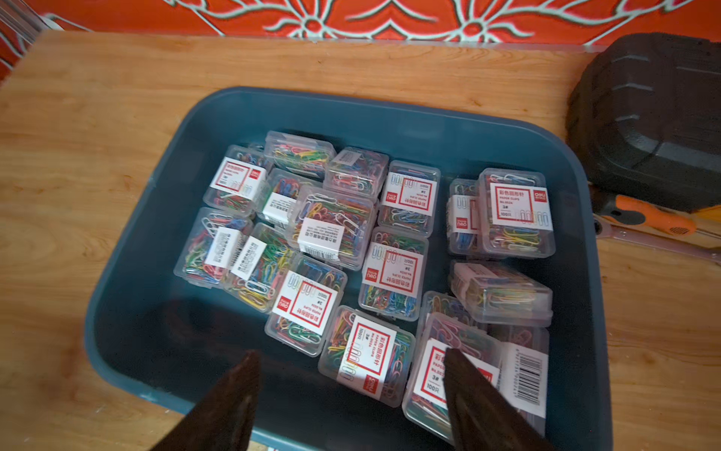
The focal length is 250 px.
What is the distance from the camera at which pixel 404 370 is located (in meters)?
0.199

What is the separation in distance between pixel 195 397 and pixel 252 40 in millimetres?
439

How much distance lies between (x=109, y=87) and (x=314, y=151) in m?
0.385

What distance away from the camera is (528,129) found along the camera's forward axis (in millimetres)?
209

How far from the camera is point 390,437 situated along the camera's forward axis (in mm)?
180

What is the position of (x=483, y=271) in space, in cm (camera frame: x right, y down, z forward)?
(10.4, 3.8, 20.2)

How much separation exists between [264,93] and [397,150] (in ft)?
0.479

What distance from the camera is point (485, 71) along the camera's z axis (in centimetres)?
33.1

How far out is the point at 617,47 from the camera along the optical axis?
0.797 ft

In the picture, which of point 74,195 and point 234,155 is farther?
point 74,195

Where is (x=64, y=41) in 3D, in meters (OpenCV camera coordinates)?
(-0.497, -0.288, 0.433)

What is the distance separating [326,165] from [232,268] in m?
0.129

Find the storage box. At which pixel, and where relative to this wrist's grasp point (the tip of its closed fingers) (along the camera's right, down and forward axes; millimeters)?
[352, 117], offset (-2, -147, 156)

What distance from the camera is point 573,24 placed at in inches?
13.10

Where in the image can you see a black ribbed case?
(655, 117)

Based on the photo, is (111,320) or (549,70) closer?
(111,320)

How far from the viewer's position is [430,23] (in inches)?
14.26

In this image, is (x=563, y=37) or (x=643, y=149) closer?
(x=643, y=149)

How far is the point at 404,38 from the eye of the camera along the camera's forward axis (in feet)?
1.258
